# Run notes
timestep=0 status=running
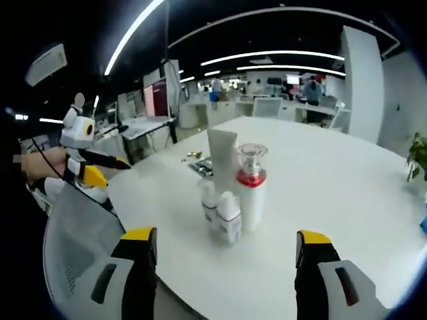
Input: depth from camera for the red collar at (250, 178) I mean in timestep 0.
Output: 0.191 m.
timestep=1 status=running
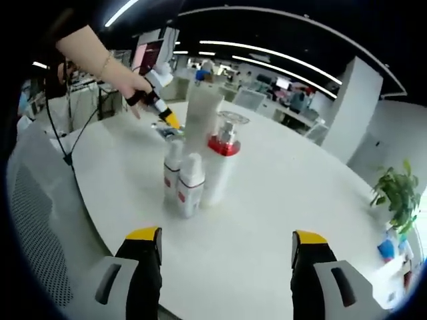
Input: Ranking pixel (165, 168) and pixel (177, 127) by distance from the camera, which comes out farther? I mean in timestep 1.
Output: Pixel (177, 127).
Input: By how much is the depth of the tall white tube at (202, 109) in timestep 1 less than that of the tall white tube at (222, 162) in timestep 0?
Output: 0.038 m.
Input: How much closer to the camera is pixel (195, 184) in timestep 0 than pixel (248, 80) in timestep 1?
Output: 4.257 m.
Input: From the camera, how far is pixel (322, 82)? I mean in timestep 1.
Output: 3.497 m.
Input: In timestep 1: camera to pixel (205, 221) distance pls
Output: 0.228 m.
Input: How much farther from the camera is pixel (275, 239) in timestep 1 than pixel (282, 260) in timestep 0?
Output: 0.038 m.
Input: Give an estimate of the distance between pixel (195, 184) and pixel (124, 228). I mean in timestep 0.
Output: 0.241 m.
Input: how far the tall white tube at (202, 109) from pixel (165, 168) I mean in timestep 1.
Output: 0.101 m.
